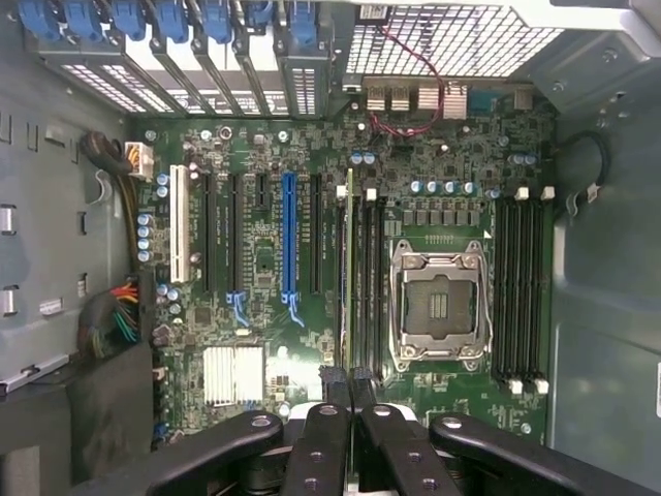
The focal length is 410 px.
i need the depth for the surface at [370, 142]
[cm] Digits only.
30.9
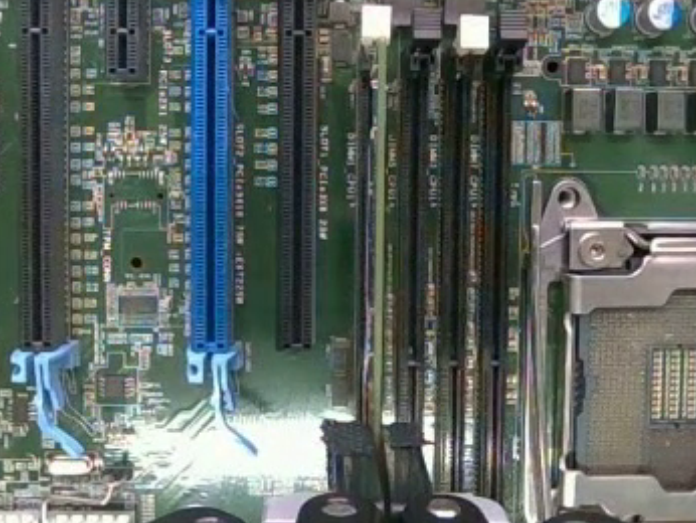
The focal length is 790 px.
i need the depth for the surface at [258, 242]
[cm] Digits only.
19.7
